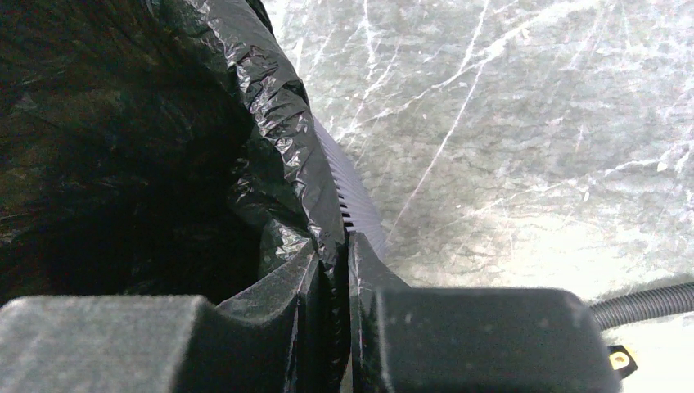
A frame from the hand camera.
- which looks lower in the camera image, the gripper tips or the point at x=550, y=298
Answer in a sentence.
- In the camera image, the point at x=550, y=298 appears lower than the gripper tips.
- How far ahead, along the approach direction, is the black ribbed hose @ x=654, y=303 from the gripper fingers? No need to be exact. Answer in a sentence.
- The forward offset of the black ribbed hose @ x=654, y=303 from the gripper's fingertips along the approach axis is 6 cm.
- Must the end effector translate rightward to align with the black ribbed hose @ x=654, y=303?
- Yes
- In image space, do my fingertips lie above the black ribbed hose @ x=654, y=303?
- Yes.
